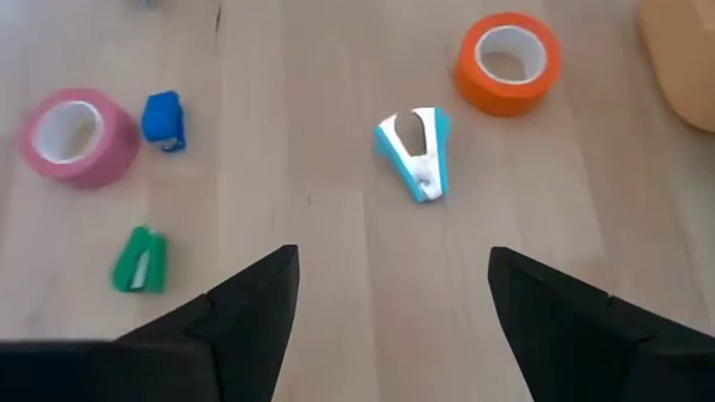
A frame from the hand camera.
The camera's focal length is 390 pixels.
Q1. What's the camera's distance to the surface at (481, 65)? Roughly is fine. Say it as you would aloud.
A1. twenty-four centimetres

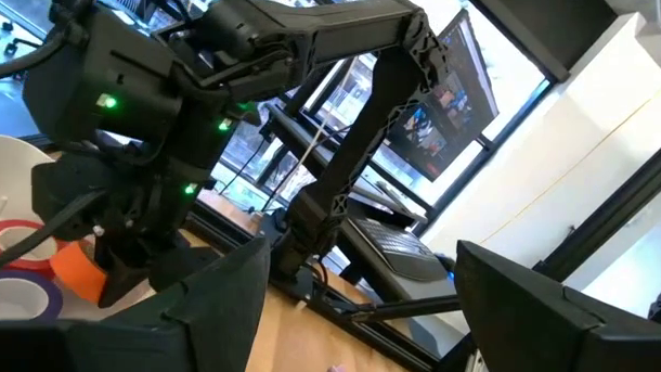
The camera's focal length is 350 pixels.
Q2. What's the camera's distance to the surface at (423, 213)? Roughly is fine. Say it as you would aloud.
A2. three hundred sixty-four centimetres

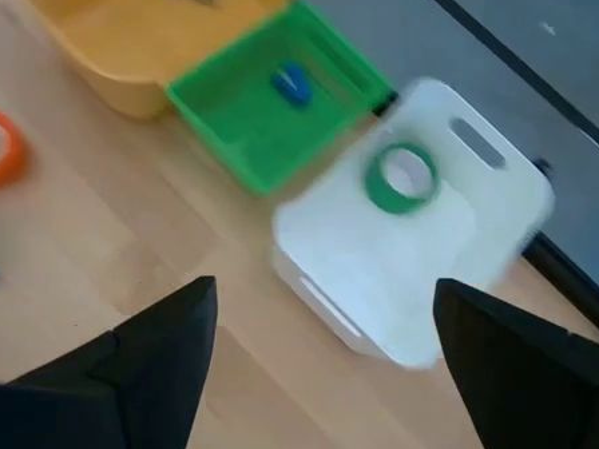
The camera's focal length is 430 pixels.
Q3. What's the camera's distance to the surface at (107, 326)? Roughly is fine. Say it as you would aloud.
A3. thirty-one centimetres

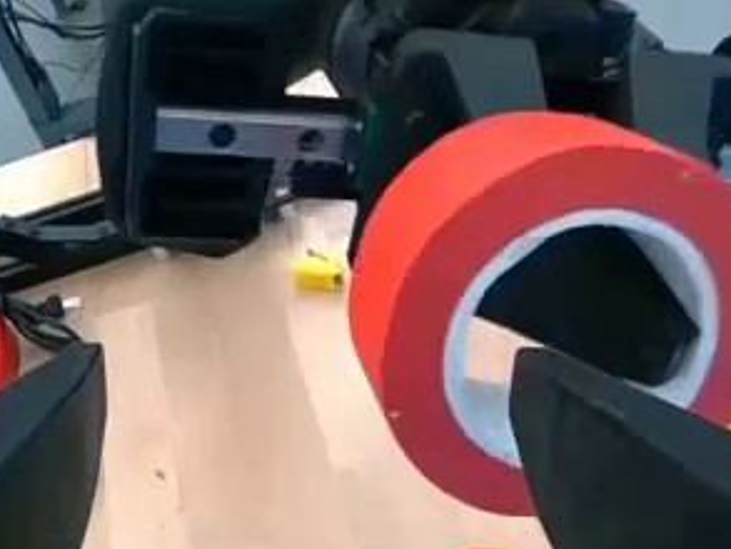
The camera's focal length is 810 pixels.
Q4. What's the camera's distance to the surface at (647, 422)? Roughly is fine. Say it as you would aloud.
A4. nine centimetres

